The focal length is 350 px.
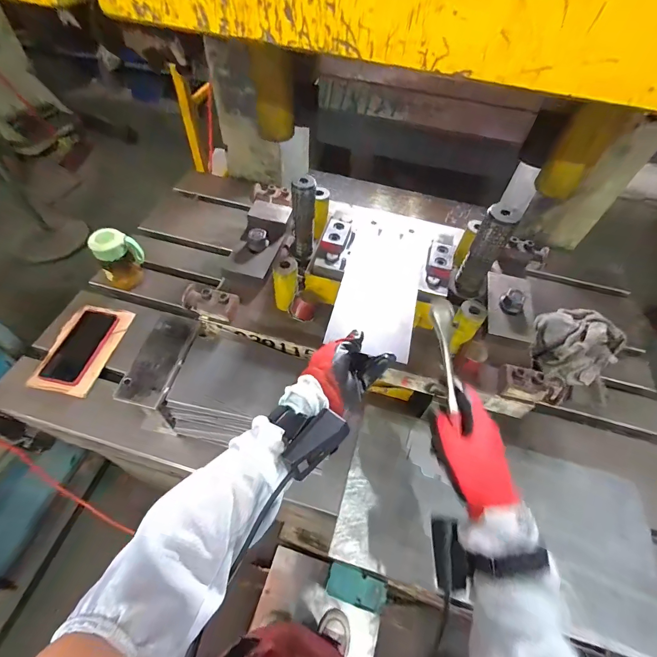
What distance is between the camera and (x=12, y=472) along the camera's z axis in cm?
99.7

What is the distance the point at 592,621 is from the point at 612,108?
0.661 meters

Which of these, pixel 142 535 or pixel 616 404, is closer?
pixel 142 535

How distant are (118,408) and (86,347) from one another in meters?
0.143

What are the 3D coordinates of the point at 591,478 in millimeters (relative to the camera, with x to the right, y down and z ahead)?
(443, 253, 590)

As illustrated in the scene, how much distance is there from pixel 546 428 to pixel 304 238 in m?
0.540

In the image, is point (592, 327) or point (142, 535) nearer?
point (142, 535)

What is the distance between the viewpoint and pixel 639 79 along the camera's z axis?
0.138 m

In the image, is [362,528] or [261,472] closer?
[261,472]

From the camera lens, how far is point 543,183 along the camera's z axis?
35.3 cm

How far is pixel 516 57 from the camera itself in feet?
0.465

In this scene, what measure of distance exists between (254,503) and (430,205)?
1.336 metres

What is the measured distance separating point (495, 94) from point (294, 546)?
1.399 m

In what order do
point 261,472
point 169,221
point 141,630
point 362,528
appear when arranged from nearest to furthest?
point 141,630 → point 261,472 → point 362,528 → point 169,221

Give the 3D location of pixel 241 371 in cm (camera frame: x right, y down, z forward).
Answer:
(-15.4, 7.7, 62.1)

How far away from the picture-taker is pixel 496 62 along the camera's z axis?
145 mm

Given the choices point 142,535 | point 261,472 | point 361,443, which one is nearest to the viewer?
point 142,535

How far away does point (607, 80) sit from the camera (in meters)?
0.141

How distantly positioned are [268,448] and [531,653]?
0.908ft

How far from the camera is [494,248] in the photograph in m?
0.534

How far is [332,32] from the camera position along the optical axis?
0.152 meters

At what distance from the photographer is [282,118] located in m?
0.377

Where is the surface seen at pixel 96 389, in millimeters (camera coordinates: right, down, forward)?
(-476, 126, 720)
